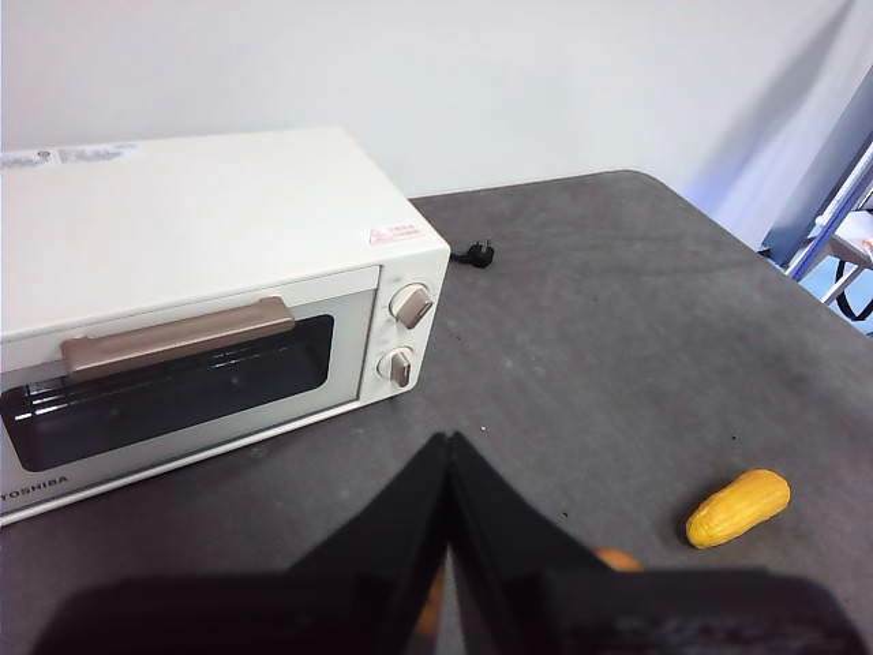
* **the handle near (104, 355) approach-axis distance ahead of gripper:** 228 mm
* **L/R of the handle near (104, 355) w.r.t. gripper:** left
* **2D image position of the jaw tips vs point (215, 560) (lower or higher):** higher
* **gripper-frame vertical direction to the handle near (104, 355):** down
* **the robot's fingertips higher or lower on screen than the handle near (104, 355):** lower
